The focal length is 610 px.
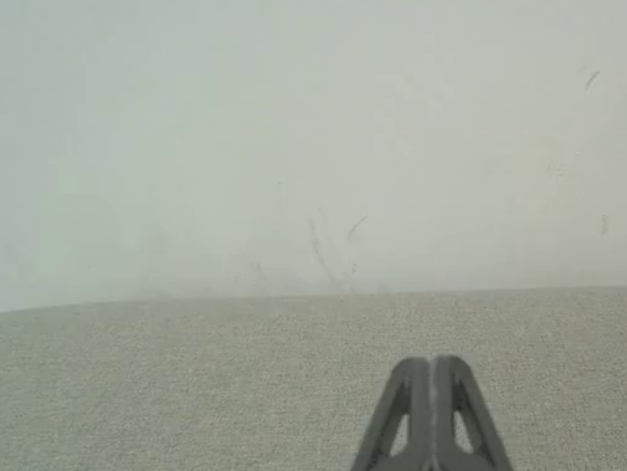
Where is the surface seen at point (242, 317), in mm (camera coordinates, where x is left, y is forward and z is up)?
(48, 445, -58)

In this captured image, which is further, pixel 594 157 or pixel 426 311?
pixel 594 157

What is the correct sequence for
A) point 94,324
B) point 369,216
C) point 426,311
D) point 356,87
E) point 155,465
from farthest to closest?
point 369,216
point 356,87
point 94,324
point 426,311
point 155,465

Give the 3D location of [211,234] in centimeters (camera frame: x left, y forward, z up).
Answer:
(9.1, 60.5, 0.0)

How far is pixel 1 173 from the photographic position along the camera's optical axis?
24.07 inches

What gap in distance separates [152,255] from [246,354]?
10.32 inches

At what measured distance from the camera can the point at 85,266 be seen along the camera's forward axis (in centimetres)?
64.4

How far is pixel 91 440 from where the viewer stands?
338mm

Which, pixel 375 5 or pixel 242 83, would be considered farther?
pixel 242 83

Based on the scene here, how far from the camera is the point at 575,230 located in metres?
0.537

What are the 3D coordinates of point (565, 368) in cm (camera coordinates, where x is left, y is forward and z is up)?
(-14.1, 32.6, -7.5)

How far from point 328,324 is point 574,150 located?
0.872ft

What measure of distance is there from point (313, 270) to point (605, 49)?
325 mm

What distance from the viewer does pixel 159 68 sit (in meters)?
0.541

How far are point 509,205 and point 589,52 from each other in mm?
145

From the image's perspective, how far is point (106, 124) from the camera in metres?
0.573

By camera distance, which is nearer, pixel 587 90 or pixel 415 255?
pixel 587 90

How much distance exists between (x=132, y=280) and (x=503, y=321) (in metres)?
0.389

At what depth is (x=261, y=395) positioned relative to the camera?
346 mm

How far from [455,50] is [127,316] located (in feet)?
1.040

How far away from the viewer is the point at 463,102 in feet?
1.658

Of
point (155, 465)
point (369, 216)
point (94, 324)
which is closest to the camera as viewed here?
point (155, 465)

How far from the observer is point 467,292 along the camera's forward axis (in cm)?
44.0
